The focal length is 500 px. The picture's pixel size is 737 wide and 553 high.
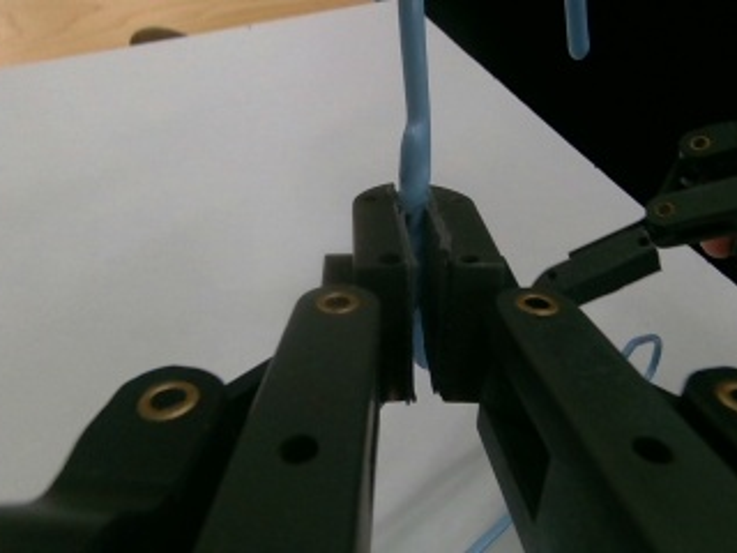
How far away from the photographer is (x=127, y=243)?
0.230 m

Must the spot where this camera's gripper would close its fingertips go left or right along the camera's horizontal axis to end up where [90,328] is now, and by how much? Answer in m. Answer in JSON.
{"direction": "left", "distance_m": 0.119}

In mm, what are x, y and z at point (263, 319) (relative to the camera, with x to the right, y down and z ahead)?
(-49, 20, 234)

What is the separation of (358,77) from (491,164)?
122mm

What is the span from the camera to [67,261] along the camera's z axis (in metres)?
0.214

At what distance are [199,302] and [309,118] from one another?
0.519 feet

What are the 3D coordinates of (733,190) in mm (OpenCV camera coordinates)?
(104, -25, 139)

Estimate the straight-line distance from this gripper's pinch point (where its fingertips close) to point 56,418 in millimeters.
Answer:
150

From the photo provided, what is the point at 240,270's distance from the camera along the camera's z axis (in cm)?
24.5

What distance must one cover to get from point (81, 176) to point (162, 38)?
159 mm

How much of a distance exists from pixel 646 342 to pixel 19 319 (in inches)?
13.79

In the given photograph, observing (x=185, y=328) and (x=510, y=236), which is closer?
(x=185, y=328)

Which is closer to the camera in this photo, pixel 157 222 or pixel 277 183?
pixel 157 222

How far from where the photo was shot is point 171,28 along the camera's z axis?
1.172ft

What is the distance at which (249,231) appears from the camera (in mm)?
259

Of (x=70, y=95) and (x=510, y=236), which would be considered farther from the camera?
(x=510, y=236)

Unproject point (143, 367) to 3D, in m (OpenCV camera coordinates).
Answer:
(-0.090, 0.037, 0.202)

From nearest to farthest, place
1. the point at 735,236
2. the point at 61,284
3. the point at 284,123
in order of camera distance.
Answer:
the point at 735,236 → the point at 61,284 → the point at 284,123

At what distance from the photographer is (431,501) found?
0.709ft

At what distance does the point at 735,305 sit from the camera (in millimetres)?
404

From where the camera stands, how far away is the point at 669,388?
314 mm

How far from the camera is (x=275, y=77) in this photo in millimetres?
339

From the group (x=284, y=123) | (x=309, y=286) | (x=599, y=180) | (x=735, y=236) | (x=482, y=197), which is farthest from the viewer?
(x=599, y=180)

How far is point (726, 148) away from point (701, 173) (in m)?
0.010

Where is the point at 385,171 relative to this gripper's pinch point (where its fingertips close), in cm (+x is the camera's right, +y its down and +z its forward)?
(0.4, -6.4, 22.0)

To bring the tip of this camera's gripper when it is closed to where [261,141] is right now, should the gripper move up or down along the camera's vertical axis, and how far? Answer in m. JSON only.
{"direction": "up", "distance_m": 0.076}

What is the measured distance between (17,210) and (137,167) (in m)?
0.058
